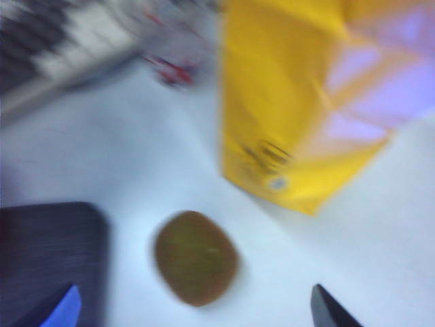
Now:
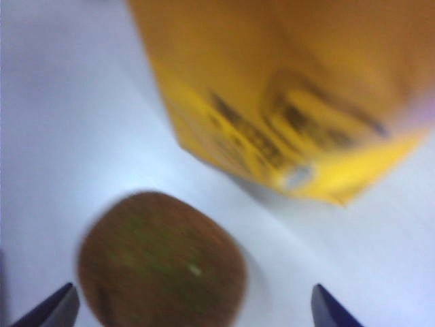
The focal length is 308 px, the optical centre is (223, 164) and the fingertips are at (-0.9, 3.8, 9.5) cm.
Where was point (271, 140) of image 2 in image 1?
[262, 162]
